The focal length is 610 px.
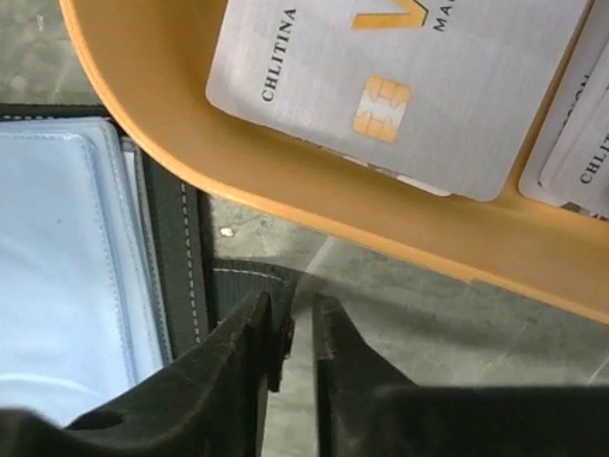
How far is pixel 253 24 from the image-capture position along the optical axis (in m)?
0.114

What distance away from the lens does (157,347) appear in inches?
6.67

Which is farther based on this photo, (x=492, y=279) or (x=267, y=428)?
(x=267, y=428)

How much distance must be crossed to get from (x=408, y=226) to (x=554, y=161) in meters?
0.041

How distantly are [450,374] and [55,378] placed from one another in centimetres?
11.4

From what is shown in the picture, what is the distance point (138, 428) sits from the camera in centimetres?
7.2

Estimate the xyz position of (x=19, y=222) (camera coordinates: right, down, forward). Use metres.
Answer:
(-0.074, -0.002, 0.160)

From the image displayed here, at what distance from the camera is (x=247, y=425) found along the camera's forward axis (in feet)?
0.363

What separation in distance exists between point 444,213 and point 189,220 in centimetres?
6.8

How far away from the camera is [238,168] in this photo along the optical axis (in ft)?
0.369

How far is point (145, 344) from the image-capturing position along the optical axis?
170mm

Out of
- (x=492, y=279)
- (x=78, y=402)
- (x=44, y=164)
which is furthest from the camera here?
(x=78, y=402)

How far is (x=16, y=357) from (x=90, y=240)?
5.0cm

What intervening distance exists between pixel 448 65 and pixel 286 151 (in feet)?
0.116

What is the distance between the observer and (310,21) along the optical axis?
0.111 metres

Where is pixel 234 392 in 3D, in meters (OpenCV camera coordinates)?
(-0.011, 0.026, 0.095)

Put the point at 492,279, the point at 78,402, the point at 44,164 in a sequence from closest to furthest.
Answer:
the point at 492,279, the point at 44,164, the point at 78,402

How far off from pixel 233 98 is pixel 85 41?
30mm

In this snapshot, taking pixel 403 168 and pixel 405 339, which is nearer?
pixel 403 168

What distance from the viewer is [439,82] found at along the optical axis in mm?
110

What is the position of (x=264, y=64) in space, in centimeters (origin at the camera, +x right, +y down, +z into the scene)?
(-0.8, -3.1, 11.6)

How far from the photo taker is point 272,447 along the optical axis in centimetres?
18.7

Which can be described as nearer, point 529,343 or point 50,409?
point 529,343
